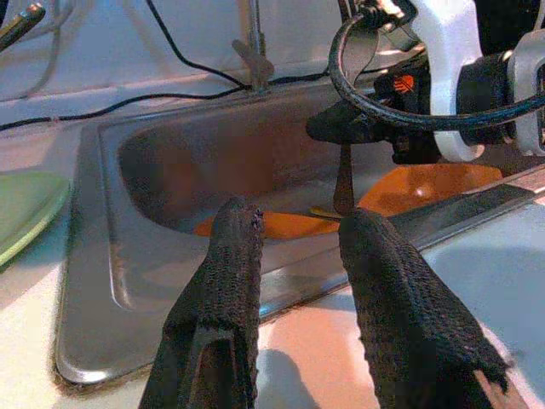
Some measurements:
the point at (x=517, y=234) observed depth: 16.1cm
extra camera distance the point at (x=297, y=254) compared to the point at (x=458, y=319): 9.7cm
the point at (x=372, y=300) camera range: 7.5cm
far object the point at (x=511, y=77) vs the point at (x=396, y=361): the point at (x=511, y=77)
